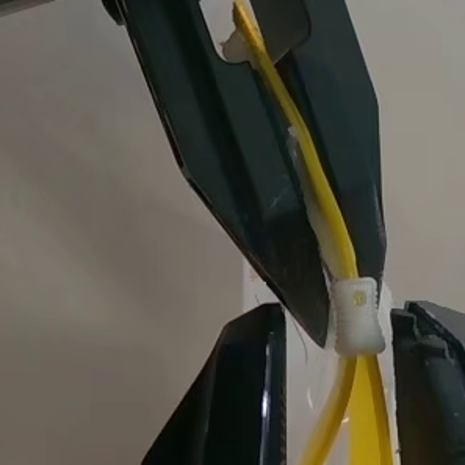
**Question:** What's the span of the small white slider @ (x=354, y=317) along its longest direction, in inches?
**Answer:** 0.5 in

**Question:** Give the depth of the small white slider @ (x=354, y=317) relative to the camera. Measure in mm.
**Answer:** 97 mm

